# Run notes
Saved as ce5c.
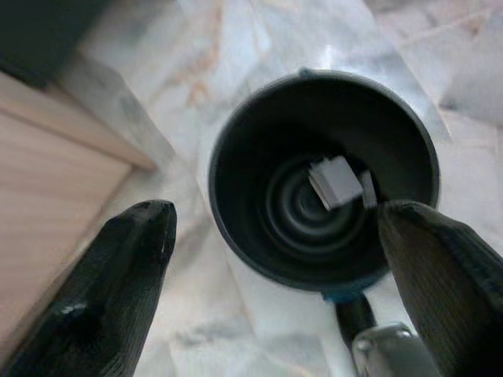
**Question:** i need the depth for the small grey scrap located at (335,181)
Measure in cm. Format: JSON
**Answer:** {"answer_cm": 66.4}

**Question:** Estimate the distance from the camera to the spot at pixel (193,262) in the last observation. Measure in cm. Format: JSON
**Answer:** {"answer_cm": 72.4}

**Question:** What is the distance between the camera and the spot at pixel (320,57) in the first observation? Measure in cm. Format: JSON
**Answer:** {"answer_cm": 75.4}

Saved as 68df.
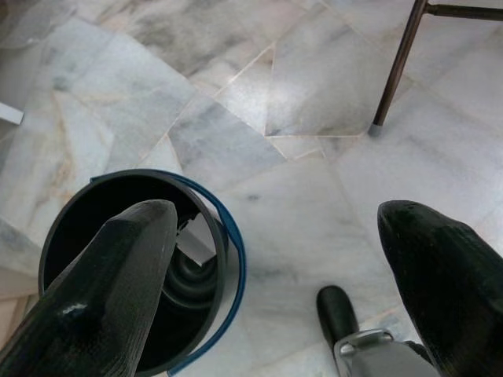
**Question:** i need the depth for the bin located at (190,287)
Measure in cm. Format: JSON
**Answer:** {"answer_cm": 71.3}

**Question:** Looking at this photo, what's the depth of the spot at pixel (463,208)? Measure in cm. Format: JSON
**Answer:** {"answer_cm": 64.5}

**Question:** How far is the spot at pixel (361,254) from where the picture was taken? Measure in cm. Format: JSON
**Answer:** {"answer_cm": 66.4}

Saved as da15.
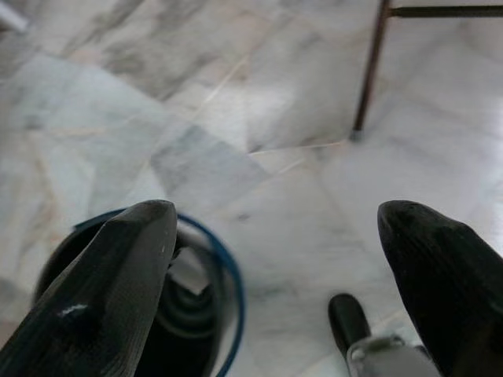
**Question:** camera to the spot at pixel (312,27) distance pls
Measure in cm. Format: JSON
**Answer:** {"answer_cm": 80.6}

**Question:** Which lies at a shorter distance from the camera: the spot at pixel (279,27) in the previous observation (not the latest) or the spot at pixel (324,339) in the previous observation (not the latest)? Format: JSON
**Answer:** {"answer": "spot at pixel (324,339) in the previous observation (not the latest)"}

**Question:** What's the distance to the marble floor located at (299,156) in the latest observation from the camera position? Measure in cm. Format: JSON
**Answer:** {"answer_cm": 72.0}

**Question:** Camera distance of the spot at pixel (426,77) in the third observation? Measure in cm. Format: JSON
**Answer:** {"answer_cm": 73.7}

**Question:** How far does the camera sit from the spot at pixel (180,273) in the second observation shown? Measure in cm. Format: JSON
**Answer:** {"answer_cm": 72.6}

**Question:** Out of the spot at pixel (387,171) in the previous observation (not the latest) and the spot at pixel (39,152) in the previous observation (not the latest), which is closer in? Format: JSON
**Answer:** {"answer": "spot at pixel (387,171) in the previous observation (not the latest)"}

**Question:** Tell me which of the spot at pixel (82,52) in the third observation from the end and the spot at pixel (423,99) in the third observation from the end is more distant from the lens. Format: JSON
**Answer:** {"answer": "spot at pixel (82,52) in the third observation from the end"}

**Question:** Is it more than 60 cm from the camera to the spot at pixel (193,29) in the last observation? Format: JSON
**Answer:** {"answer": true}

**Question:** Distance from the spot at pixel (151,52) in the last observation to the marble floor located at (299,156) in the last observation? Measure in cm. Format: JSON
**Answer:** {"answer_cm": 49.3}

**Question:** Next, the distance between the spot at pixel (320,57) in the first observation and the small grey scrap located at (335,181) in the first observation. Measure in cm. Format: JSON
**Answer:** {"answer_cm": 31.3}

